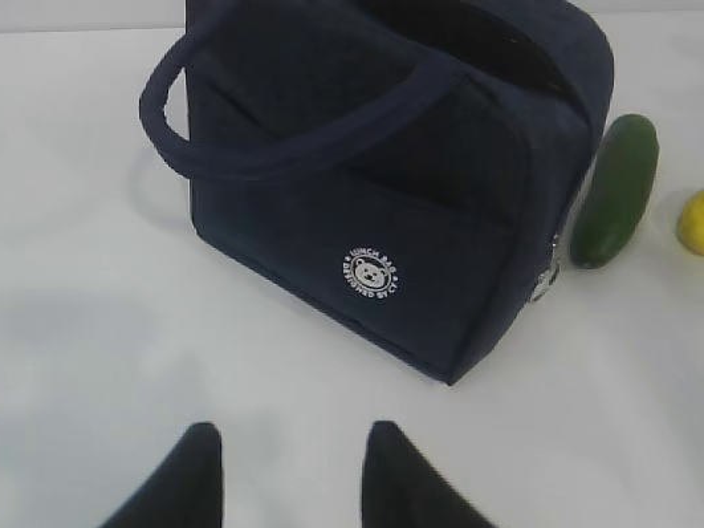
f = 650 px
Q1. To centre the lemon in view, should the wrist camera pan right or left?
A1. right

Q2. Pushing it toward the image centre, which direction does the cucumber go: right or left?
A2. left

